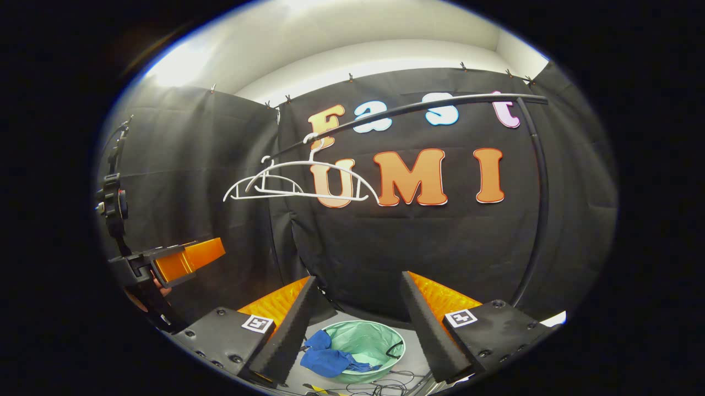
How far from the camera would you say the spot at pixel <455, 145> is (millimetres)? 781 mm
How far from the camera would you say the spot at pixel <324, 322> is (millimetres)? 1080 mm
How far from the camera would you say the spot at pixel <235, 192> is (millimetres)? 936 mm
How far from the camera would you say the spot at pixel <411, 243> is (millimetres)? 921 mm
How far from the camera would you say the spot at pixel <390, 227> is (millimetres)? 977 mm
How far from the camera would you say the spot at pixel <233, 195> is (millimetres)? 925 mm
